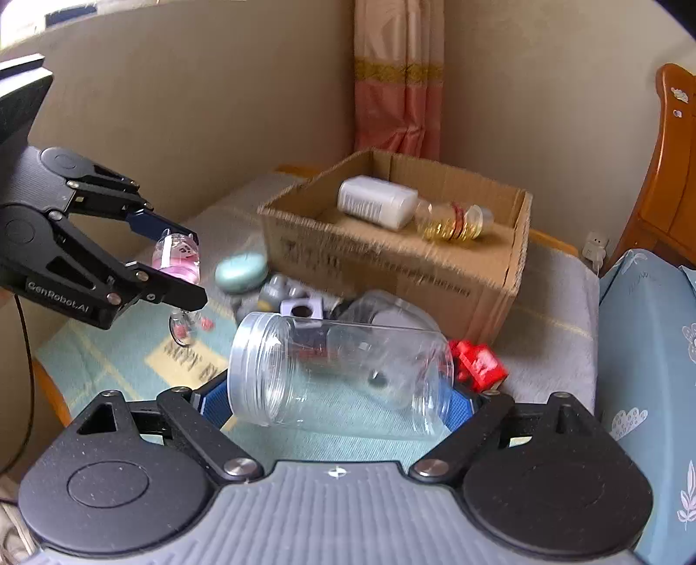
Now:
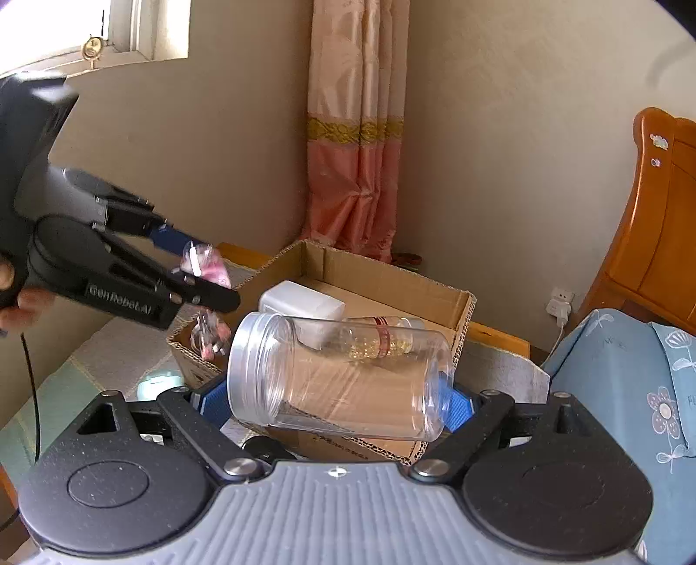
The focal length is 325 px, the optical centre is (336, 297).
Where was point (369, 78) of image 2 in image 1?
[412, 24]
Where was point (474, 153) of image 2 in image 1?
[509, 100]
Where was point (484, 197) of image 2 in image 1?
[520, 141]
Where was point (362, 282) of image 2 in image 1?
[427, 184]
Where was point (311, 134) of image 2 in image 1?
[358, 76]
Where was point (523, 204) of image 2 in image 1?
[558, 148]
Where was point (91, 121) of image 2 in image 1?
[163, 45]
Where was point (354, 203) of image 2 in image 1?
[401, 139]
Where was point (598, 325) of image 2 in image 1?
[633, 263]
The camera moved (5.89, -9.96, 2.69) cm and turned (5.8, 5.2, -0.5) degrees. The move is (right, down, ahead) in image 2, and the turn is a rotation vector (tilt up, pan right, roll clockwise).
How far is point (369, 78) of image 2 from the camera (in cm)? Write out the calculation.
In image 1: (412, 24)
Lens distortion: too large to triangulate
Depth by eye: about 58.0 cm
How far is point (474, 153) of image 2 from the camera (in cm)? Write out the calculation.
In image 1: (509, 100)
Lens distortion: too large to triangulate
Depth by eye: about 85.8 cm
